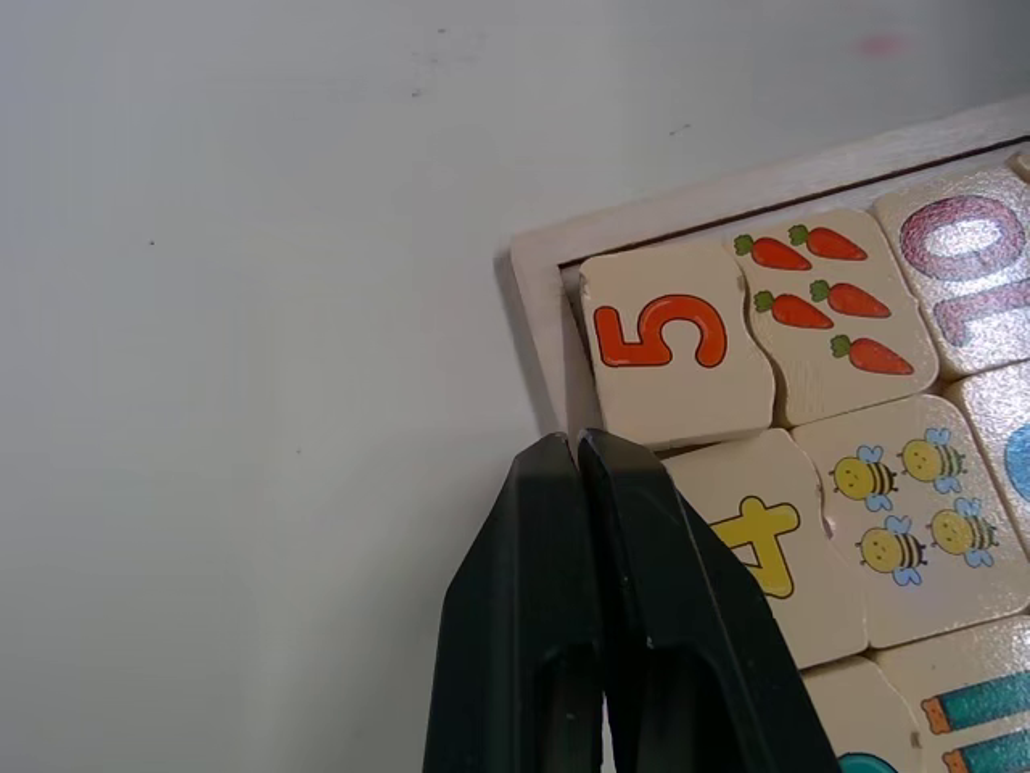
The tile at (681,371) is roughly 1.1in across.
